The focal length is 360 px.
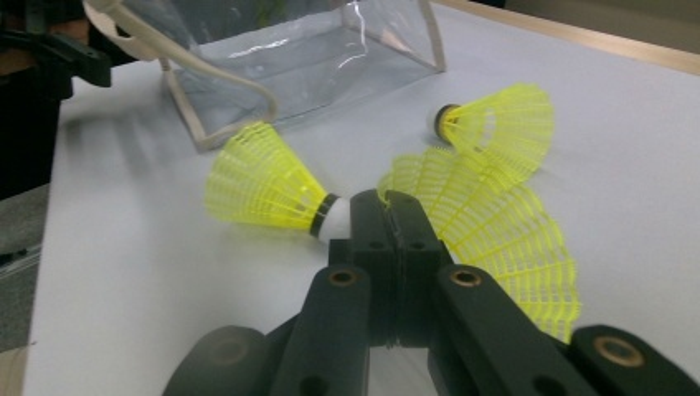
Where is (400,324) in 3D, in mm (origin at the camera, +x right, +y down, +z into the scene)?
(12, 30, 84)

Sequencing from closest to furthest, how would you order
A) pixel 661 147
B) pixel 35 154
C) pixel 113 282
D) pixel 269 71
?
1. pixel 113 282
2. pixel 661 147
3. pixel 269 71
4. pixel 35 154

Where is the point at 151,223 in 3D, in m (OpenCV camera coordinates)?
(-0.131, 0.017, 0.236)

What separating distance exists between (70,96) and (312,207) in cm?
28.0

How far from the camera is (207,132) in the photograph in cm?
30.3

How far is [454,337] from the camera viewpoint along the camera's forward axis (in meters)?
0.07

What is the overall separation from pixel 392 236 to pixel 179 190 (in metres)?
0.21

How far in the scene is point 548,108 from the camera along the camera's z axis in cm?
21.7

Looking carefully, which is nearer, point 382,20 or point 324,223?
point 324,223

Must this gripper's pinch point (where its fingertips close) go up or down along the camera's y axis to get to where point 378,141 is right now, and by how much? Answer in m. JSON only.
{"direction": "up", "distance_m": 0.050}

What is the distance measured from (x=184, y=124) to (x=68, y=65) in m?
0.10

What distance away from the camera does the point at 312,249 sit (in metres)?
0.20

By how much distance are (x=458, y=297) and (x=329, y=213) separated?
5.01 inches

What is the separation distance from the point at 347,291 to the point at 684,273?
19.2 cm

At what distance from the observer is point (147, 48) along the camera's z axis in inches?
8.70

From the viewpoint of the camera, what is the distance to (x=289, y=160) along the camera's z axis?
20.1 cm

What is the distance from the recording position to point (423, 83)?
0.34 meters

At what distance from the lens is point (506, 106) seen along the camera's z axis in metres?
0.22

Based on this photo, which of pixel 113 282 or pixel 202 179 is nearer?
pixel 113 282

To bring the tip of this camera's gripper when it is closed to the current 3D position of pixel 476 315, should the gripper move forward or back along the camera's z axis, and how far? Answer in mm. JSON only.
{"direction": "back", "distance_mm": 50}

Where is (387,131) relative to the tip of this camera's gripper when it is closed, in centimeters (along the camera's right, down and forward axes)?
(2.1, -6.0, 17.5)

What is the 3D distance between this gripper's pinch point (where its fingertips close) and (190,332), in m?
0.12

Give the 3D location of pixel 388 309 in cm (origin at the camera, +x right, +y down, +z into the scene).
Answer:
(0.9, 2.6, 8.4)

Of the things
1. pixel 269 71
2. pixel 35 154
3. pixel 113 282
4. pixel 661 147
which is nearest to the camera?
pixel 113 282

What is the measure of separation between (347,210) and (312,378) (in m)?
0.14

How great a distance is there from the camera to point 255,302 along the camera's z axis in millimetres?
183

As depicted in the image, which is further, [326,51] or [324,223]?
[326,51]
